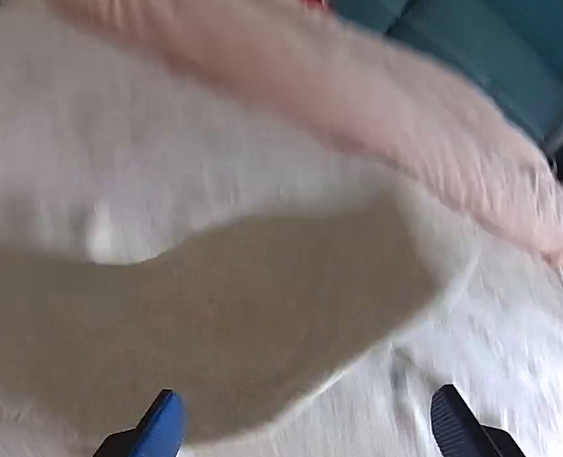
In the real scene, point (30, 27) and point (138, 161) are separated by 0.383 meters, point to point.
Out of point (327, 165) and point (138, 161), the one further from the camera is point (327, 165).
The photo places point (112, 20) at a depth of 0.573 meters.
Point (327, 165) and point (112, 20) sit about 0.456 meters from each other.
